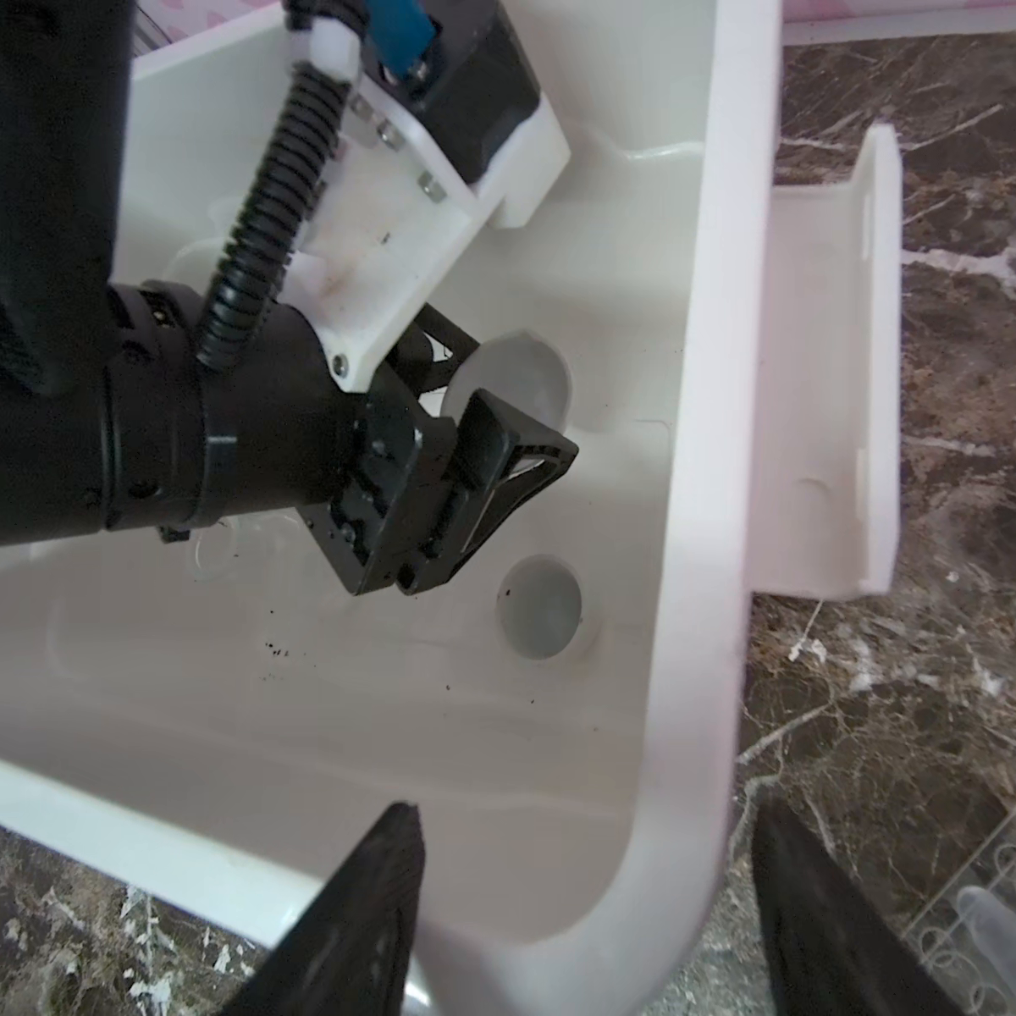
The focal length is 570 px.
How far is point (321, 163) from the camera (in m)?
0.129
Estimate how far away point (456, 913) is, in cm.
9.7
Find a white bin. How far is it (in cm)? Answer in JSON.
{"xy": [55, 658], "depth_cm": 24.5}
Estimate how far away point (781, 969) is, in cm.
8.1
